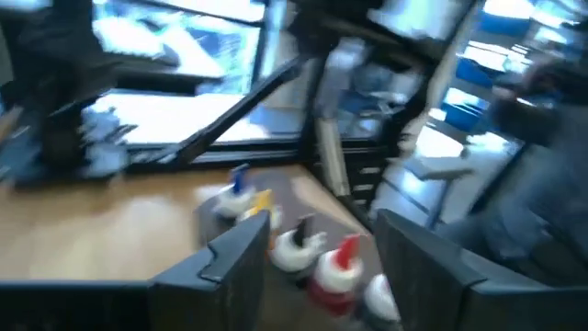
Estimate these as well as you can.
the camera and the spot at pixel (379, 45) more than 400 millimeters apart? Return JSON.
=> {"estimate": false}
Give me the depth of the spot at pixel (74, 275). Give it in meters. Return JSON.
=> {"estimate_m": 0.268}
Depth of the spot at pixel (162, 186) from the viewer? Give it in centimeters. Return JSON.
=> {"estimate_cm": 41.0}
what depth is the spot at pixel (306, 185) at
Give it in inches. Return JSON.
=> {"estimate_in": 19.5}
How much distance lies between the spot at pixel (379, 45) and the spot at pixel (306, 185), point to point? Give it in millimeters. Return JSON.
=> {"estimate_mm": 265}
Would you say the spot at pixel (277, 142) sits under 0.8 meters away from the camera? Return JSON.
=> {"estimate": true}
